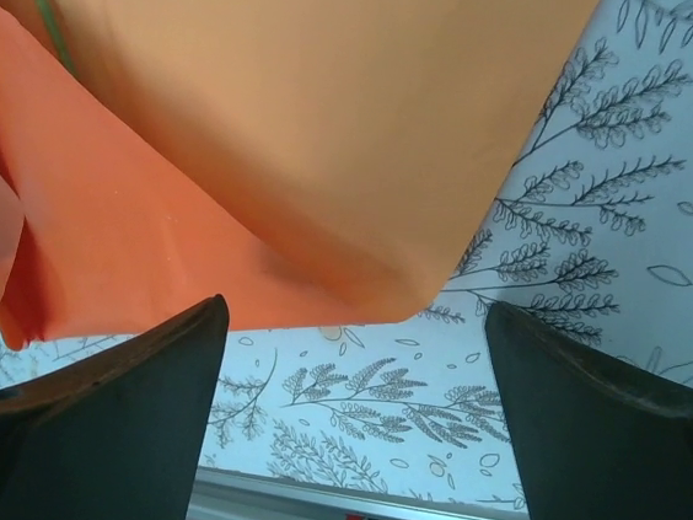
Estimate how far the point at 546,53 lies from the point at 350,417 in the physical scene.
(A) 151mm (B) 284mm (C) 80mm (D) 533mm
(A)
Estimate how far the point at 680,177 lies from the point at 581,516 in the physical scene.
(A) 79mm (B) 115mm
(A)
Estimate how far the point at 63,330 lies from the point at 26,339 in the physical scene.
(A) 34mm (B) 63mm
(A)
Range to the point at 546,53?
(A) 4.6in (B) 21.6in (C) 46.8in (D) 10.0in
(A)
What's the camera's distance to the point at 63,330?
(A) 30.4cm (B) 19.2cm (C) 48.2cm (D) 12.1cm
(A)
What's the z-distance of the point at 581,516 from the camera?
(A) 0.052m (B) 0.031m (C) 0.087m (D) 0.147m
(C)
